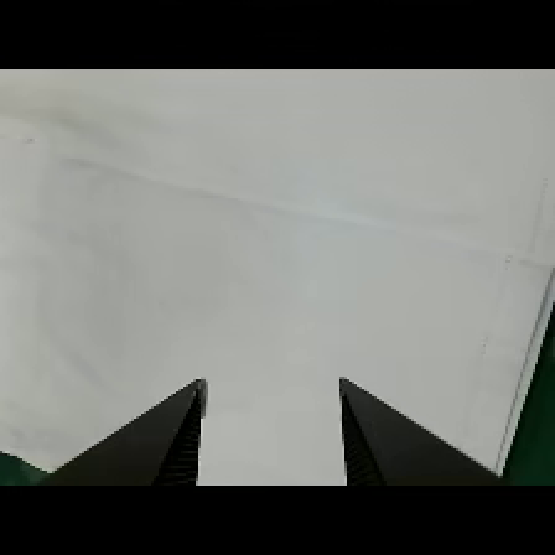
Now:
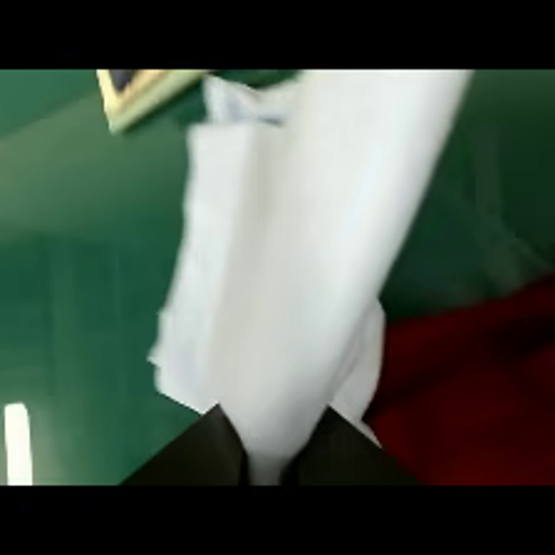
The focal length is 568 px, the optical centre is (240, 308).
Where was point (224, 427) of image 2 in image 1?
on the gripper
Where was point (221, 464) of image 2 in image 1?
on the gripper
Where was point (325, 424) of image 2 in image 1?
on the gripper
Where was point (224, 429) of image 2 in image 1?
on the gripper
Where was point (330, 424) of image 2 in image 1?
on the gripper
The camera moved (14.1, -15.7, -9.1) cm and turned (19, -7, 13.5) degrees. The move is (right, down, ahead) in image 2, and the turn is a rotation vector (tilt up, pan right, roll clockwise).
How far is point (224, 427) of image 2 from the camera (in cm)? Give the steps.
In image 1: it moves with the camera, so can't triangulate
Depth by eye ≈ 13.1 cm
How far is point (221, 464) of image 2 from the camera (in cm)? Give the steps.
In image 1: it moves with the camera, so can't triangulate
Depth by eye ≈ 11.5 cm
